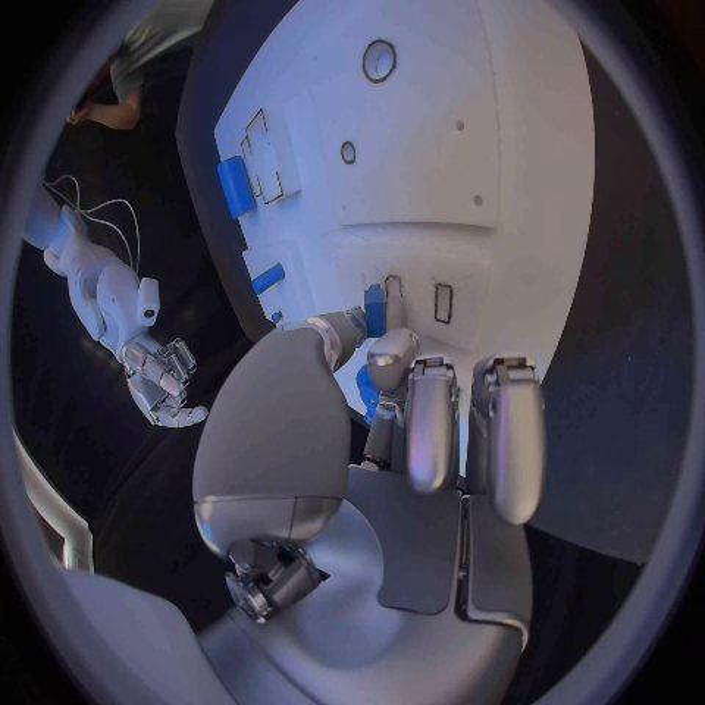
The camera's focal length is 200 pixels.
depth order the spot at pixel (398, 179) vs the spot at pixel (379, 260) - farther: the spot at pixel (379, 260)
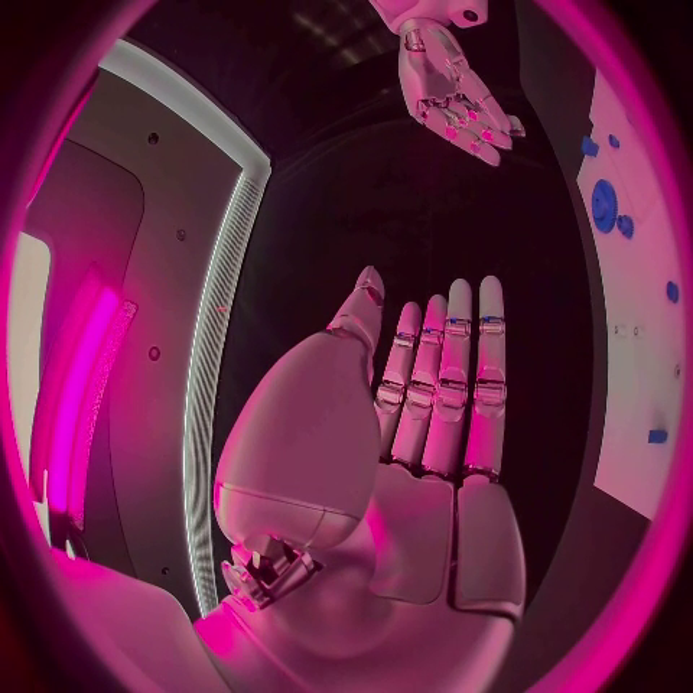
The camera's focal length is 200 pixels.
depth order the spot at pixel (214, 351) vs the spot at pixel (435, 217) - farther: the spot at pixel (214, 351)
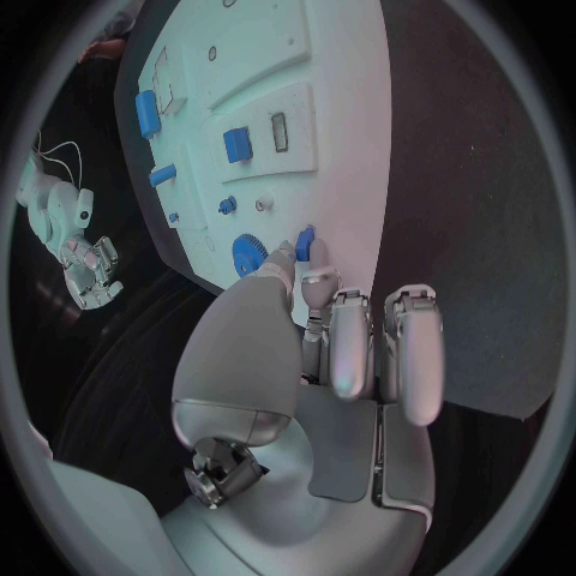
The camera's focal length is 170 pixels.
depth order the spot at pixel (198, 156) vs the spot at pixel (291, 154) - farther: the spot at pixel (198, 156)
